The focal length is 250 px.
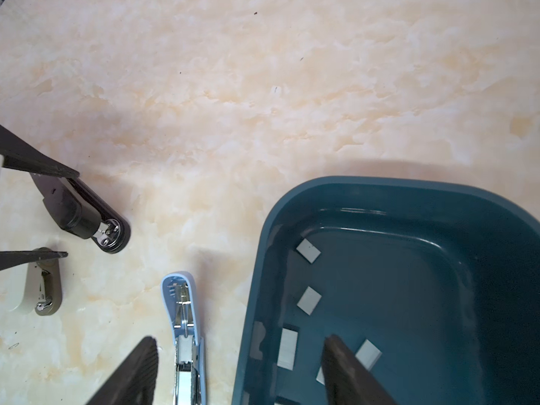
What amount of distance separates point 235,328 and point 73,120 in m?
0.348

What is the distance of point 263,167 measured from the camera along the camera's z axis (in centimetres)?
26.7

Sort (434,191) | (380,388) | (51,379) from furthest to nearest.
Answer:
(51,379)
(434,191)
(380,388)

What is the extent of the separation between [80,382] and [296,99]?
347 mm

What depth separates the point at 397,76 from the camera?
283 mm

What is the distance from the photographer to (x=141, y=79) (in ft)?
1.109

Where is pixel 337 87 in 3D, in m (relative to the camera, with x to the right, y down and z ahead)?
(0.071, -0.117, 0.289)

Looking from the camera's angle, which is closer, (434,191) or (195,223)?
(434,191)

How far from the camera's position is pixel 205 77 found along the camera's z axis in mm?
321

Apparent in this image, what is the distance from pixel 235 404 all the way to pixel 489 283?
7.34 inches

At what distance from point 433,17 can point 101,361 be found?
478 millimetres

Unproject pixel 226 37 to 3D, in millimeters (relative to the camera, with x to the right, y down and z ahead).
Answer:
(-61, -209, 340)

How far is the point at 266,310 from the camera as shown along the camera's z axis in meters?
0.184

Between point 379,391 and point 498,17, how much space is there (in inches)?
14.65

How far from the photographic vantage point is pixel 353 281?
0.217m

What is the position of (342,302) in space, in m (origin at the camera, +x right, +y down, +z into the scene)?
(0.056, 0.075, 0.212)

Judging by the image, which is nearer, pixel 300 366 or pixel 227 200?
pixel 300 366

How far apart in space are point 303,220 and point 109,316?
0.210m

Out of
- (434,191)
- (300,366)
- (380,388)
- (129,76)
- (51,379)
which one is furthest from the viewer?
(129,76)

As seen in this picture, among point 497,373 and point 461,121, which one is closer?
point 497,373

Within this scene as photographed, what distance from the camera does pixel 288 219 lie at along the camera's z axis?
0.657 ft

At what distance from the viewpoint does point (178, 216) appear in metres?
0.261

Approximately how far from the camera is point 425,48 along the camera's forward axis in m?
0.291
